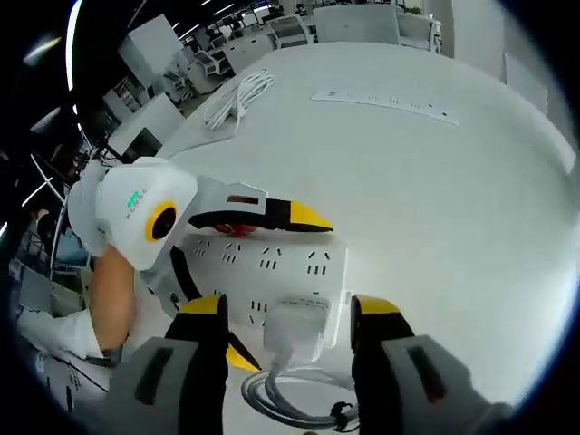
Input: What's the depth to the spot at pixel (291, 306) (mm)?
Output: Approximately 107mm.
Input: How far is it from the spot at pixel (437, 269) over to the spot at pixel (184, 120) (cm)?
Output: Approximately 230.8cm.
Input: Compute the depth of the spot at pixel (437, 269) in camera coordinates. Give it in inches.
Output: Approximately 5.6in.
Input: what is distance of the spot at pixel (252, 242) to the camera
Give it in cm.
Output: Approximately 18.6cm.
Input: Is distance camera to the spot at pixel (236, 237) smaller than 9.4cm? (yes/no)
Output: No.
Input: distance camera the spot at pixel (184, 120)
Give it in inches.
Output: Approximately 66.5in.
